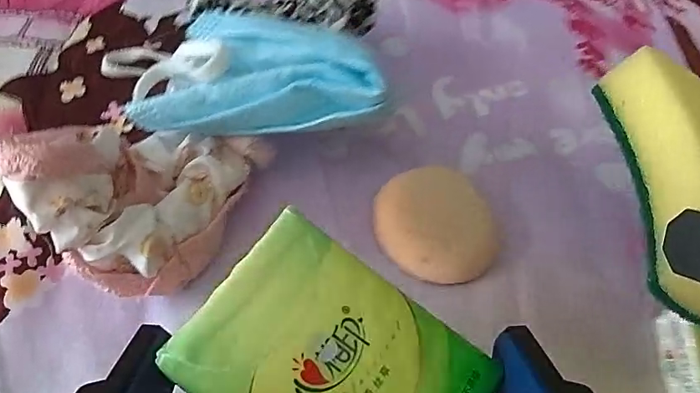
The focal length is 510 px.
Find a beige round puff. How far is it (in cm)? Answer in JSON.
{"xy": [437, 222], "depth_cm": 19.1}
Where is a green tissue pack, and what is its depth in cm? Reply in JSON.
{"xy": [324, 344], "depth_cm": 10.2}
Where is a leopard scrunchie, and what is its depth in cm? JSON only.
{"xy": [333, 1], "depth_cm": 20.3}
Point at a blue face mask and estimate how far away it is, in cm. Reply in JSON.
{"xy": [258, 84], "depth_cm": 16.3}
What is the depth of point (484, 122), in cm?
24.4
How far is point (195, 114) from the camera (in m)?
0.169
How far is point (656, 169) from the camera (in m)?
0.143
